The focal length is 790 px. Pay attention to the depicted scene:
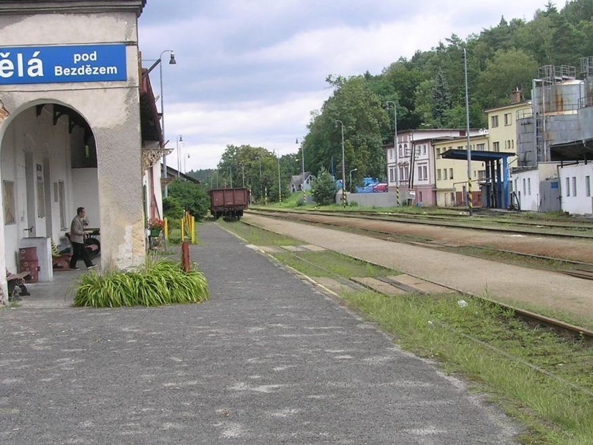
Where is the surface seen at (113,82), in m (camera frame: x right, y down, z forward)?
(-2.94, -2.26, 12.72)

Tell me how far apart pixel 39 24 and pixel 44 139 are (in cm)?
632

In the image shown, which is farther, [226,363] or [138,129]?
[138,129]

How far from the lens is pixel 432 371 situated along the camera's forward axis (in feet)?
24.8

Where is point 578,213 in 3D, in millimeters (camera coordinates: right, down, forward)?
(16274, -490, 45243)

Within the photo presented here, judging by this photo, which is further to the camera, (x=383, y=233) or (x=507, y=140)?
(x=507, y=140)

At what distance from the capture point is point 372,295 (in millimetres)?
13640

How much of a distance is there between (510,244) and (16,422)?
21.9 meters

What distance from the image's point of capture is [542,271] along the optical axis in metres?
18.2

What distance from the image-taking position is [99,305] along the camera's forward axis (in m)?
12.3

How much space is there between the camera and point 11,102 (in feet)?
40.8

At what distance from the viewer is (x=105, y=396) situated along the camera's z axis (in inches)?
266

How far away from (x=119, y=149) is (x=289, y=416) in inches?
303

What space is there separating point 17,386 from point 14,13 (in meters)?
7.37

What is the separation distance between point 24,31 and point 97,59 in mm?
1204

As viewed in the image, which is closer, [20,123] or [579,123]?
[20,123]

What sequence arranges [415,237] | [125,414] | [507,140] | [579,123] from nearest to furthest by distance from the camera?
[125,414]
[415,237]
[579,123]
[507,140]

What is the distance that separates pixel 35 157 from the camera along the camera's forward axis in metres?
17.6

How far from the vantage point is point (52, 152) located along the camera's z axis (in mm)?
19637

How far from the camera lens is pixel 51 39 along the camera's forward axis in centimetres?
1261

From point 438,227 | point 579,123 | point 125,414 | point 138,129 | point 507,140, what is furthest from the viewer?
point 507,140

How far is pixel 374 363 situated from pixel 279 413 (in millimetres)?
2083

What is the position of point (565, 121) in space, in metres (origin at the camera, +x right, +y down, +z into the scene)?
(20.96, -7.84, 61.21)
